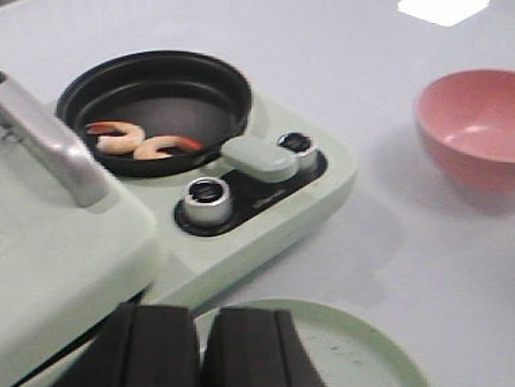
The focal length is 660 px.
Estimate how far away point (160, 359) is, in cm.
9.7
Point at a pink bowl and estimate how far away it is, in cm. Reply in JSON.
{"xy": [503, 131], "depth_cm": 58.9}
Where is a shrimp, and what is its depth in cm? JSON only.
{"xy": [120, 138], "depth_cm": 54.2}
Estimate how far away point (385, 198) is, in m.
0.561
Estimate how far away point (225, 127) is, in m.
0.557
